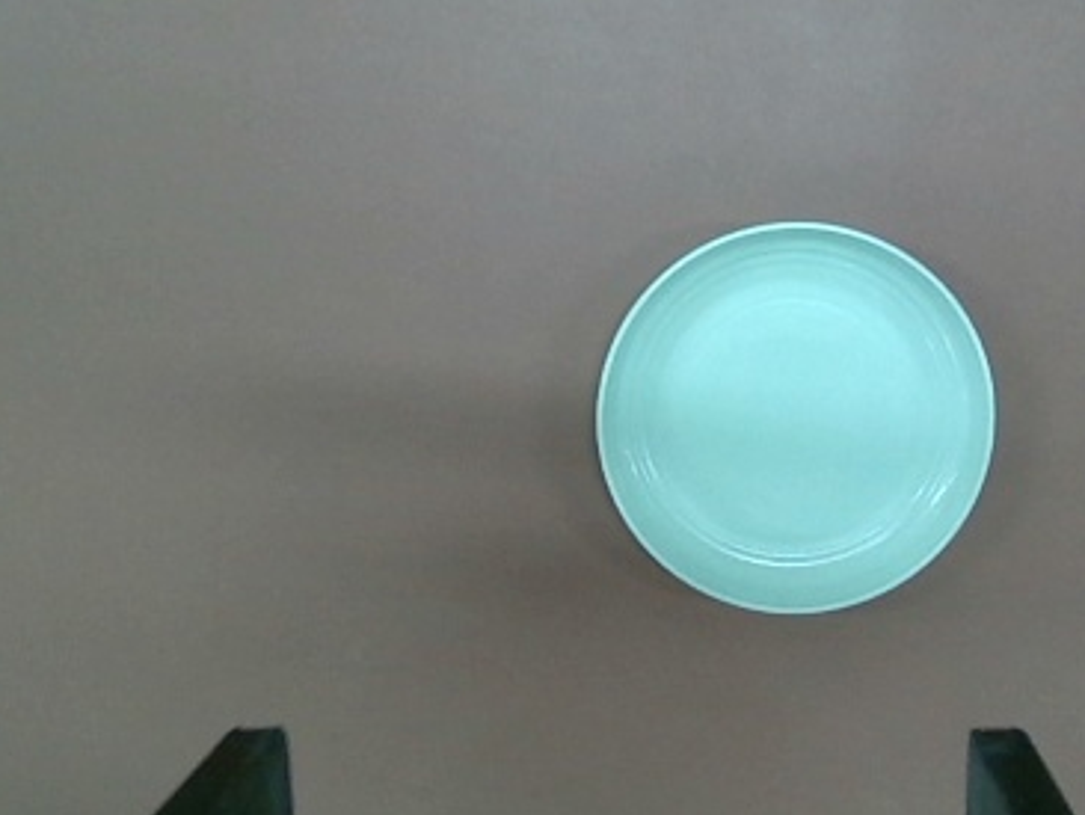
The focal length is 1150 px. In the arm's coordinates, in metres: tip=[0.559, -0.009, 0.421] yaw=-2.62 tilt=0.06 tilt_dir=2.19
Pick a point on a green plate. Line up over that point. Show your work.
Green plate: pixel (795, 416)
Where the gripper would land: (680, 317)
Gap right in the picture ≈ 0.058 m
Gap up in the picture ≈ -0.054 m
Picture right, in the arm's axes = (cos(yaw), sin(yaw)) = (cos(-2.62), sin(-2.62)) = (-0.867, -0.498)
Picture up, in the arm's axes = (-sin(yaw), cos(yaw)) = (0.498, -0.867)
Move = gap right × picture right + gap up × picture up = 0.058 × (-0.867, -0.498) + (-0.054) × (0.498, -0.867) = (-0.077, 0.018) m
Goal = tip + move = (0.559, -0.009) + (-0.077, 0.018) = (0.482, 0.009) m
Length of the move = √((-0.077)² + 0.018²) = 0.079 m
Lined up before moving (within 0.02 m)? 0.079 ≥ 0.02, so no
